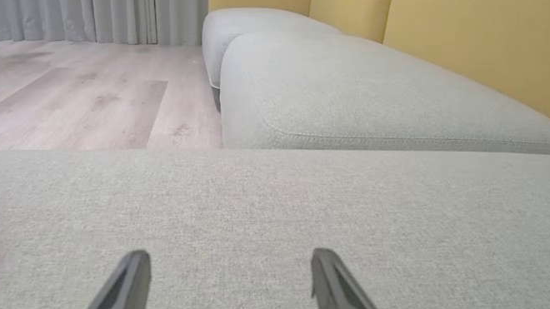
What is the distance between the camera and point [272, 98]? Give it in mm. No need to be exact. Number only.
756
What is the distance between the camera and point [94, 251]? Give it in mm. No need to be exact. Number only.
234
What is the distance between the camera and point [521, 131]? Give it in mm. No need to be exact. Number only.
702
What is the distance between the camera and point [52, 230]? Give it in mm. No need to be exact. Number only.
252
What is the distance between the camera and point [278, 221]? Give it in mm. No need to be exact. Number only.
282
